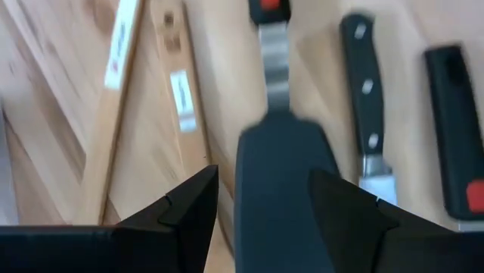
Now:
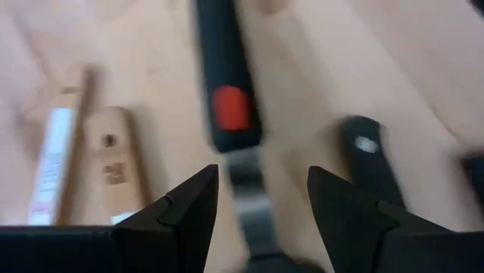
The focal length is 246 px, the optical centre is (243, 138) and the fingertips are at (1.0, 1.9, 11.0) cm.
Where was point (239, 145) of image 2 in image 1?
[270, 19]
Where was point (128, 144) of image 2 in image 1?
[182, 21]
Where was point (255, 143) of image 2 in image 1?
[284, 18]
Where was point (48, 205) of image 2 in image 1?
[120, 66]
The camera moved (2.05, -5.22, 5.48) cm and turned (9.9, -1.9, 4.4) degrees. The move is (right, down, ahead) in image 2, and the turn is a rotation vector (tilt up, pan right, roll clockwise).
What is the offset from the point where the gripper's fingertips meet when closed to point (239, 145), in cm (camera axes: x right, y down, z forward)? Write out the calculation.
In image 1: (270, 19)
Lens distortion: small
Corrected for the turn = (270, 19) rotated by (-9.9, 1.9, -4.4) degrees = (269, 66)
Disparity in y = 66 - 145 = -79 px
Pixels from centre = 66 - 138 = -72 px
Depth = (focal length × move down - pixels from centre × move ahead) / disparity = (246 × (-5.22) - (-72) × 5.48) / (-79) = (-1284.12 - (-394.56)) / (-79) = -889.56 / (-79) = 11.3 cm
Right of the camera = (x - centre x) × depth / focal length = (239 - 243) × 11.3 / 246 = -0.2 cm
Down from the camera = (y - centre y) × depth / focal length = (145 - 138) × 11.3 / 246 = 0.3 cm
From the fingertips = (right, down, depth) - fingertips = (-0.2, 0.3, 11.3) - (1.0, 1.9, 11.0) = (-1.2, -1.6, 0.3) cm
Would the fingertips close on that exact spot? maybe
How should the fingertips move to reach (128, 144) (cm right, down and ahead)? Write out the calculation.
In image 1: (182, 21)
Lens distortion: small
Corrected for the turn = (182, 21) rotated by (-9.9, 1.9, -4.4) degrees = (187, 75)
Disparity in y = 75 - 144 = -69 px
Pixels from centre = 75 - 138 = -63 px
Depth = (focal length × move down - pixels from centre × move ahead) / disparity = (246 × (-5.22) - (-63) × 5.48) / (-69) = (-1284.12 - (-345.24)) / (-69) = -938.88 / (-69) = 13.6 cm
Right of the camera = (x - centre x) × depth / focal length = (128 - 243) × 13.6 / 246 = -6.4 cm
Down from the camera = (y - centre y) × depth / focal length = (144 - 138) × 13.6 / 246 = 0.3 cm
From the fingertips = (right, down, depth) - fingertips = (-6.4, 0.3, 13.6) - (1.0, 1.9, 11.0) = (-7.4, -1.6, 2.6) cm
Would the fingertips close on that exact spot? no
